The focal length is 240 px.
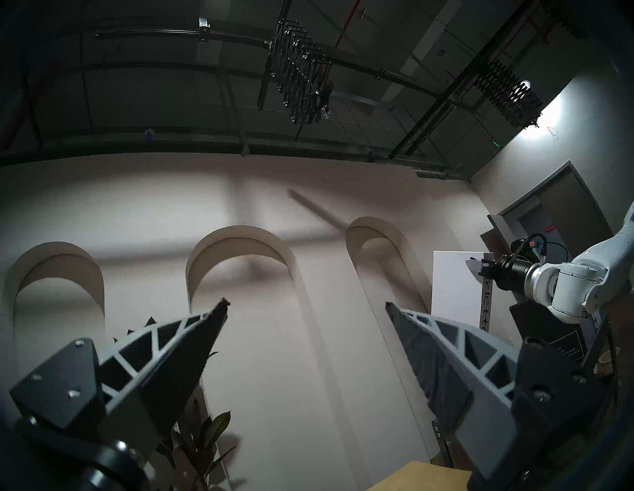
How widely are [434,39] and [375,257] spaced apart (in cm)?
413.4

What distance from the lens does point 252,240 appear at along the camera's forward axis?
2.02 metres

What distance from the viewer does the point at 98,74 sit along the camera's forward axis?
7.215ft

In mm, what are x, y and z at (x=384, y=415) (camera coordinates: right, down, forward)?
(458, 1155, 1514)

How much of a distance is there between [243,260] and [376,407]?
4.736ft

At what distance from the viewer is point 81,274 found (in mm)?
1357

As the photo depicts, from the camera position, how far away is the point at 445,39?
4063 millimetres

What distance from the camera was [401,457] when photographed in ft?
4.60

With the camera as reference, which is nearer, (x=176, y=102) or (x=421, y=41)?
(x=176, y=102)

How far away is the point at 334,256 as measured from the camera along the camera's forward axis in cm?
202.5

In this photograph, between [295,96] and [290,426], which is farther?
[290,426]

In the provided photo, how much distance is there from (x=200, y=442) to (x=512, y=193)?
4.95 meters

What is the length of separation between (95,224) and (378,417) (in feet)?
7.57

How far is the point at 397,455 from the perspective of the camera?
1.40m

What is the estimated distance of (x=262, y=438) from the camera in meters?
1.35

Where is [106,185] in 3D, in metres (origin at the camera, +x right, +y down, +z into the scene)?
(-1.561, -0.449, 1.543)

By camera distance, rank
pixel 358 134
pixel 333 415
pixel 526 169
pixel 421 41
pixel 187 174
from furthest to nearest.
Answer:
1. pixel 358 134
2. pixel 421 41
3. pixel 526 169
4. pixel 187 174
5. pixel 333 415

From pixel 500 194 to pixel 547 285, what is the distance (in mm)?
4434

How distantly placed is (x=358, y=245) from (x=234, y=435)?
1.87 m

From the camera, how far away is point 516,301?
10.211ft

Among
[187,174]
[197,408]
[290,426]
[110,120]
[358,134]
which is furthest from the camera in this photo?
[358,134]

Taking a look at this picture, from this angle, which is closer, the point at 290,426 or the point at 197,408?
the point at 197,408

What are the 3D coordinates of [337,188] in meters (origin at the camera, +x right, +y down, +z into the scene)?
(0.210, -0.596, 2.476)
